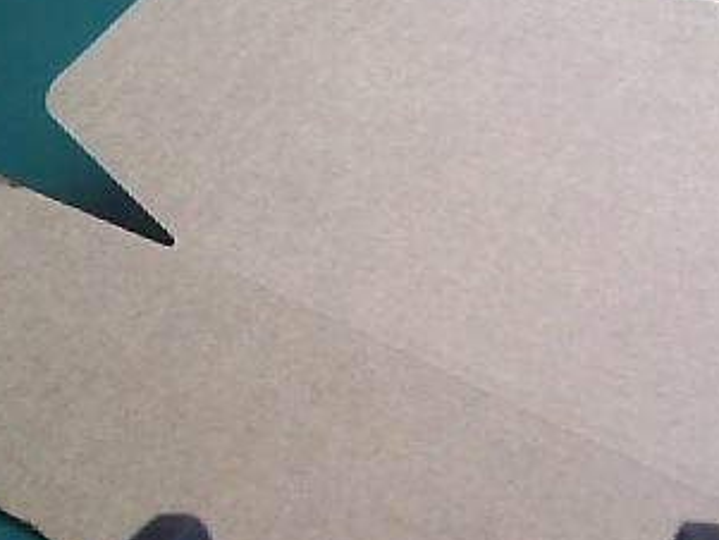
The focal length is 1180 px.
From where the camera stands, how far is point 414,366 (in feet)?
1.157

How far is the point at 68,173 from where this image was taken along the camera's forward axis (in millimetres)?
488

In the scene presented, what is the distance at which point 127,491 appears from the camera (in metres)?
0.343

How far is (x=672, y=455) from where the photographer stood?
0.325 m

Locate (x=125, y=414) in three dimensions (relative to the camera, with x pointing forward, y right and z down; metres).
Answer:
(0.360, -0.070, 0.044)

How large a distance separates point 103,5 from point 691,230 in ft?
1.171

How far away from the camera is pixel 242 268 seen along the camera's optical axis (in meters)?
0.385

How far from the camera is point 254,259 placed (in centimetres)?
38.6

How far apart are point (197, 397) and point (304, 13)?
16.2 cm

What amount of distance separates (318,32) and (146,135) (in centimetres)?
7.3

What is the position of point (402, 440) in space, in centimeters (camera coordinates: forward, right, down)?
(34.0, 1.2, 5.0)

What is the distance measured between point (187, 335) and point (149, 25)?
143 millimetres

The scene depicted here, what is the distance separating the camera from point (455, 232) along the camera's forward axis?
0.376 metres

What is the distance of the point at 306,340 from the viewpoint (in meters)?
0.365

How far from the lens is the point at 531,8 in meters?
0.424

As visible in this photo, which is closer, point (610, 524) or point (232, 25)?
point (610, 524)

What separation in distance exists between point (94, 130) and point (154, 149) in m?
0.027

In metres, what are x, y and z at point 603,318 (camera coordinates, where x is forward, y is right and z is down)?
(0.349, 0.073, 0.015)

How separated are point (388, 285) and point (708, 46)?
13.9 centimetres
